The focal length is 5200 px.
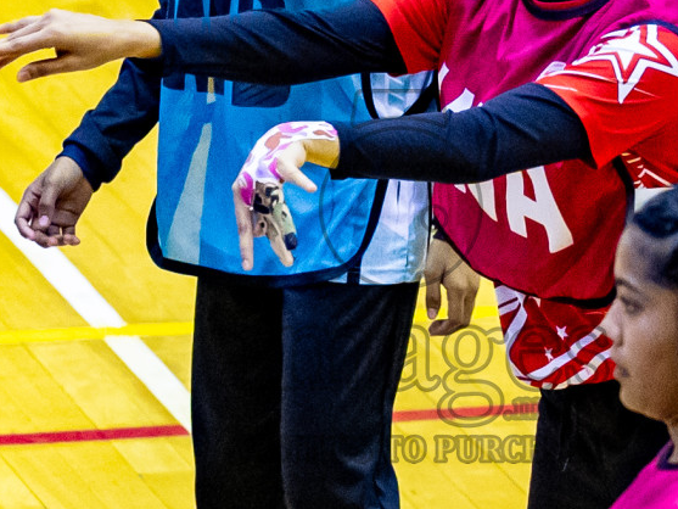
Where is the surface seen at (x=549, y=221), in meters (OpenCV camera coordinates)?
(0.32, -0.05, 8.03)

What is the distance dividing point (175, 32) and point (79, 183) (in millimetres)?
1253

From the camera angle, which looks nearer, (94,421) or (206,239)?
(206,239)

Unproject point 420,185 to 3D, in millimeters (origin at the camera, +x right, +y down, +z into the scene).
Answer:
(153, -129, 9765)

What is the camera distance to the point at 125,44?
811 centimetres

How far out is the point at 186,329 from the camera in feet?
45.5

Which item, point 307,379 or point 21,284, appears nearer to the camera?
point 307,379

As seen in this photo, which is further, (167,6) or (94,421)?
(94,421)

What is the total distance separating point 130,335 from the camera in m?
13.8

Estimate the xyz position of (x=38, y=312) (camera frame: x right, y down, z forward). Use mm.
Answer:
(-801, 154, 13881)

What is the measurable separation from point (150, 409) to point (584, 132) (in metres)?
5.69

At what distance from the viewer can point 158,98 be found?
32.6ft

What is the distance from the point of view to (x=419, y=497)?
1234 centimetres

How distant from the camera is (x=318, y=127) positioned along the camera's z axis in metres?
7.21

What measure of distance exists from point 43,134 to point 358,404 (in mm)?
6189

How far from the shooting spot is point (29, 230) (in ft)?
31.6

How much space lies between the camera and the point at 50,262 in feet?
47.3

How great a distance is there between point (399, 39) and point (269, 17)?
0.70ft

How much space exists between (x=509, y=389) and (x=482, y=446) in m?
0.66

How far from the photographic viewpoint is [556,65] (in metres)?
7.82

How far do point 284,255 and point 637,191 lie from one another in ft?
2.38
